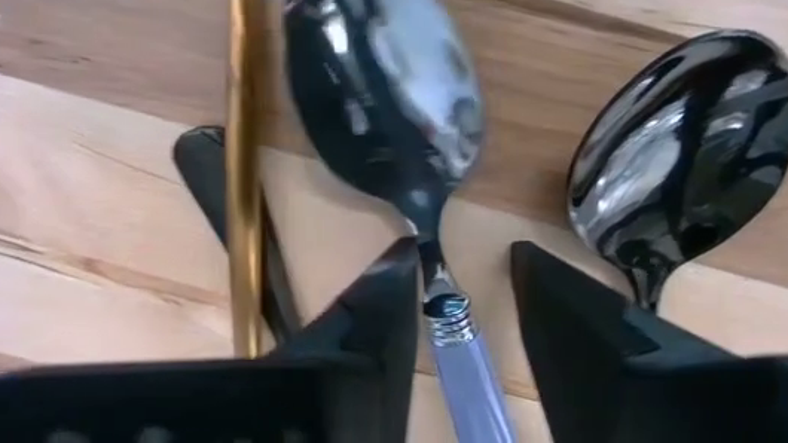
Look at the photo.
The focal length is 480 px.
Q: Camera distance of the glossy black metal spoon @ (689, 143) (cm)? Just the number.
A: 8.0
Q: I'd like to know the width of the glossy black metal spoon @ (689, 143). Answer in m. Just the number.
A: 0.044
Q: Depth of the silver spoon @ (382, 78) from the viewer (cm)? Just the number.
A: 8.1
